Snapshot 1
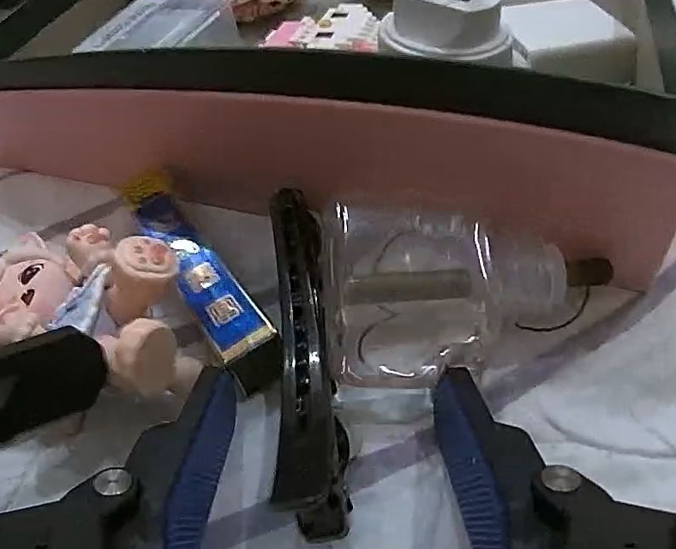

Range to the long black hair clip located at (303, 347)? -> Roughly 0.117 metres.
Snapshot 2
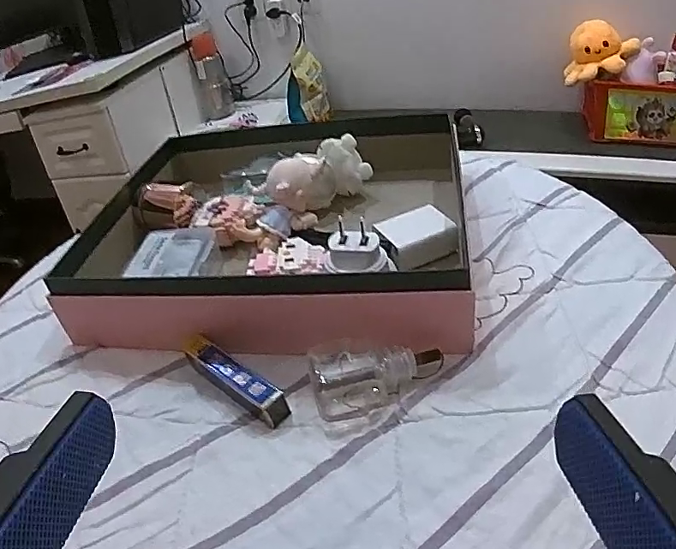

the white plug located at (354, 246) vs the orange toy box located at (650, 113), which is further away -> Farther: the orange toy box
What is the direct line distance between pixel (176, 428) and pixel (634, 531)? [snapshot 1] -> ~0.081 metres
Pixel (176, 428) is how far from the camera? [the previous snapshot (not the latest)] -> 0.091 metres or so.
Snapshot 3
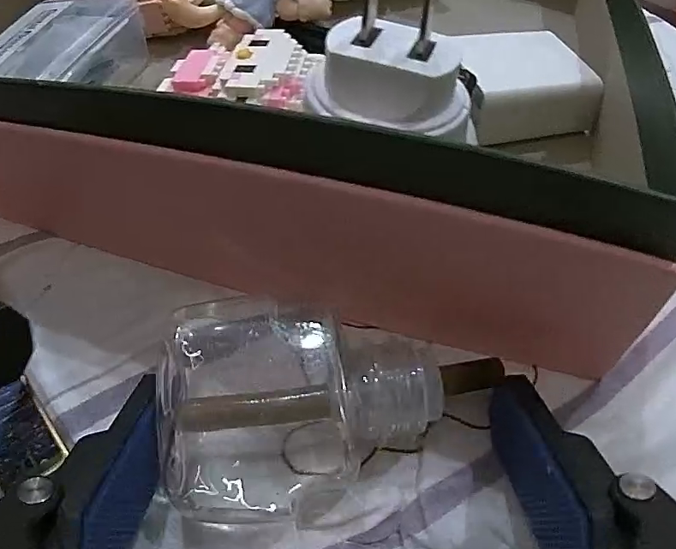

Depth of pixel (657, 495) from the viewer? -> Close to 0.070 metres.
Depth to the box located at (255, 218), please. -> Depth: 0.110 metres.
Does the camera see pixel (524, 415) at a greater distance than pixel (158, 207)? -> no
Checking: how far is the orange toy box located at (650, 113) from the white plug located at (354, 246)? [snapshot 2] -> Approximately 1.125 metres.
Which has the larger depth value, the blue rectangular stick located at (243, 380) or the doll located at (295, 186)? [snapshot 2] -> The doll is the more distant one.
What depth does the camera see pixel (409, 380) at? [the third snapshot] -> Somewhere near 0.104 metres.
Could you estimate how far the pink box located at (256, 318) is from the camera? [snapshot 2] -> Maybe 0.306 metres.
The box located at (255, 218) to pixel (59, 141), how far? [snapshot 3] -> ~0.052 metres
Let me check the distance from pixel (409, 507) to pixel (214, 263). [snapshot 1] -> Estimated: 0.077 metres.
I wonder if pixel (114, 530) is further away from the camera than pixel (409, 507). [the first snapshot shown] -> no
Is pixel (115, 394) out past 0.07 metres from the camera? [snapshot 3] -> yes
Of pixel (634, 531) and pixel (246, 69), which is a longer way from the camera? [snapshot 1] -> That would be pixel (246, 69).
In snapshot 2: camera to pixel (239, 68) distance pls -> 1.517 metres or so.
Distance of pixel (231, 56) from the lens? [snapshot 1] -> About 0.120 metres from the camera.
